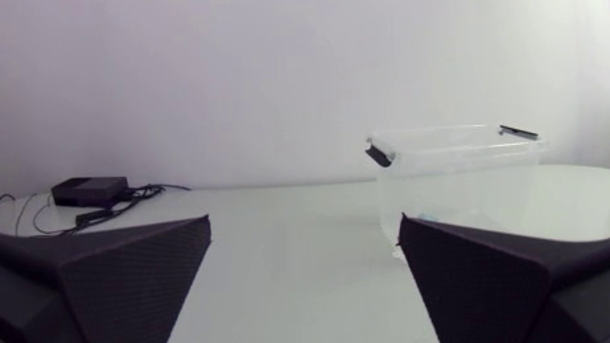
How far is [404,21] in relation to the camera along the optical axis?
69.9cm

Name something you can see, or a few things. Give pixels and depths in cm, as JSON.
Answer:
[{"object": "container", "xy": [456, 176], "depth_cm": 37.0}]

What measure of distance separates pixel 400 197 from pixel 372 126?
40.6 cm

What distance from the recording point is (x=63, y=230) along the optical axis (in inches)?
20.92

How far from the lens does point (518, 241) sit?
0.208ft

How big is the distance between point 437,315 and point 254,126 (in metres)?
0.731

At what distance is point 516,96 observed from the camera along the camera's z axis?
75.9 centimetres

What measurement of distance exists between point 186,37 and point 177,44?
0.104 ft

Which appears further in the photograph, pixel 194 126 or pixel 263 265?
pixel 194 126

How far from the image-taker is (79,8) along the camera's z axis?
2.111 ft

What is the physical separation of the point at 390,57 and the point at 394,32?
0.071 meters

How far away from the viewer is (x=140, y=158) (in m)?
0.794

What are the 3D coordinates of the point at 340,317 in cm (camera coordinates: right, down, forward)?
(4.3, 17.7, 33.3)

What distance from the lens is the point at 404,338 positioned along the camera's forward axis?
0.933 ft

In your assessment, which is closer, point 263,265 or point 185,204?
point 263,265

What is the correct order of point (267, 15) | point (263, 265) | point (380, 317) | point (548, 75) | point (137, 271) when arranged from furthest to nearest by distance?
point (548, 75), point (267, 15), point (263, 265), point (380, 317), point (137, 271)

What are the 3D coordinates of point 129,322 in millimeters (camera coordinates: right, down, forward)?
(-46, 41, 63)

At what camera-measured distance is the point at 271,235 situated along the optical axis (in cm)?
54.6
